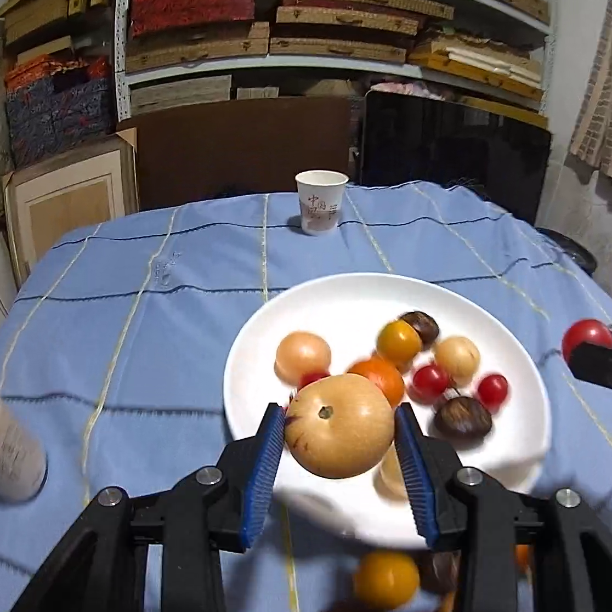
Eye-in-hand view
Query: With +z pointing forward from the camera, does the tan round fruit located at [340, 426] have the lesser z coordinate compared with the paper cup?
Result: yes
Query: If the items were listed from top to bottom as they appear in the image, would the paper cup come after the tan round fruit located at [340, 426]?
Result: no
